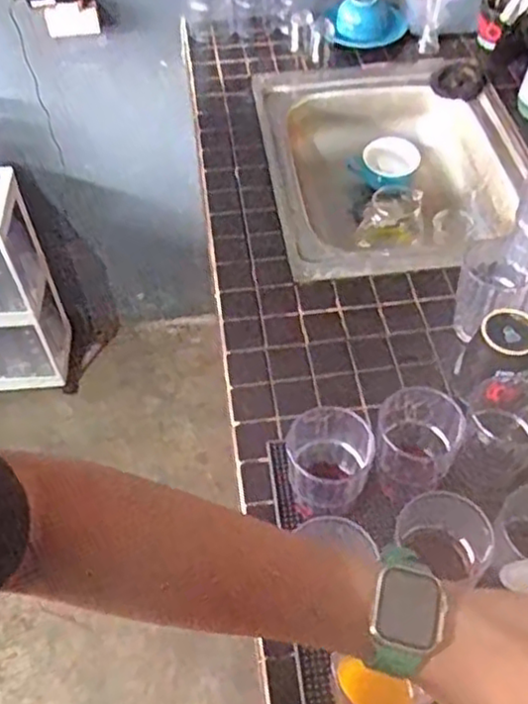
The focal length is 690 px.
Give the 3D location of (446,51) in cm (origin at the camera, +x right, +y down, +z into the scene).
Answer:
(34.9, -57.4, 132.2)

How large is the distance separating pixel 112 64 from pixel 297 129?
48.0cm

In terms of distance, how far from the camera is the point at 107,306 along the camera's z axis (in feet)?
6.594

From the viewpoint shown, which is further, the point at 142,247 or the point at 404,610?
the point at 142,247

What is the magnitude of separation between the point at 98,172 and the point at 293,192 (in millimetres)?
789

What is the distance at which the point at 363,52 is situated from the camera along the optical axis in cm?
130.5

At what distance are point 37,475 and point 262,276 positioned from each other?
0.603 meters

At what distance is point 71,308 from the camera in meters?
1.996

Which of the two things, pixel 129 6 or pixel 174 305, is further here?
pixel 174 305

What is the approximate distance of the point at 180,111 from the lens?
5.264 ft

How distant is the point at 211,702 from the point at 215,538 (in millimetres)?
1185

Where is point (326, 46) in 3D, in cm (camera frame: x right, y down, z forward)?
(11.6, -56.9, 128.7)

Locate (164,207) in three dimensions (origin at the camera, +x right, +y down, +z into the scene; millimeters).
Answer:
(-263, -384, 1833)

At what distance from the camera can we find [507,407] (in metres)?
0.703

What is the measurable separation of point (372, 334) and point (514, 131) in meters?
0.605

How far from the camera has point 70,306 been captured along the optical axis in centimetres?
199.6

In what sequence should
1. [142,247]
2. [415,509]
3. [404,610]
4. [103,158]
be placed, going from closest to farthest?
[404,610] < [415,509] < [103,158] < [142,247]

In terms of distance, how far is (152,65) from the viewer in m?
1.484

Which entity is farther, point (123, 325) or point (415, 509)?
point (123, 325)

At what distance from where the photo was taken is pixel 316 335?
2.841ft

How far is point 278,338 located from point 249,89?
1.913 feet

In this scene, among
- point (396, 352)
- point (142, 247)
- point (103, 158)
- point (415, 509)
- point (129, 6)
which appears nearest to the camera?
point (415, 509)

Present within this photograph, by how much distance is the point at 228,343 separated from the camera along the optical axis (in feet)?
2.784
